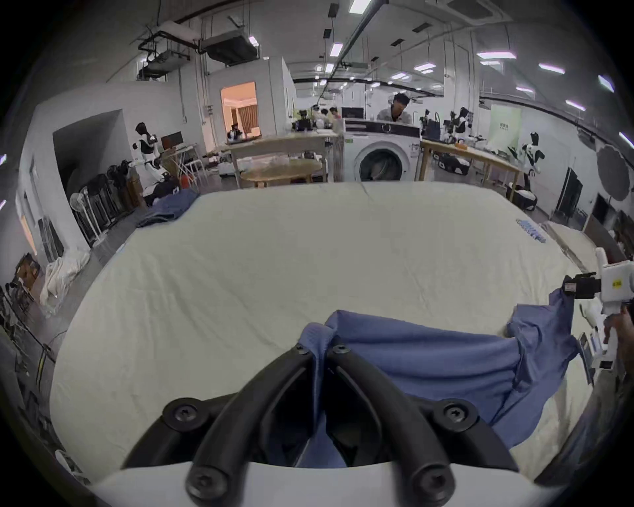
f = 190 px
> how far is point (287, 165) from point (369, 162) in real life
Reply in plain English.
78.7 cm or so.
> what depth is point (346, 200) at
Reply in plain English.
I'd estimate 64.5 cm.
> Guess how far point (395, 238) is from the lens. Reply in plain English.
That's 45.9 cm.
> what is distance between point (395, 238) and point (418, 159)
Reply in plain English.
My estimate is 124.9 cm.
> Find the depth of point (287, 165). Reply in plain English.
About 163.5 cm.
